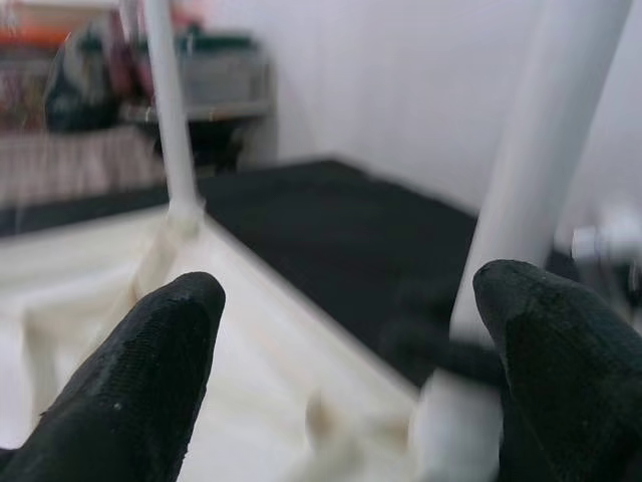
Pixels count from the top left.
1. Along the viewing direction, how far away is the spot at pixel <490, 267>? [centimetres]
9.7 cm.
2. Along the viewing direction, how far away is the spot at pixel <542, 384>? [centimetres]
7.3 cm.
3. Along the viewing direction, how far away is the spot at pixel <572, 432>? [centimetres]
6.6 cm.
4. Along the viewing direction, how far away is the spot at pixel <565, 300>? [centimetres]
7.4 cm.
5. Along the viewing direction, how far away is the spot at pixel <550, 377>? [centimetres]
7.1 cm.
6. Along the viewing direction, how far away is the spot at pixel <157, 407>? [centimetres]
6.3 cm.
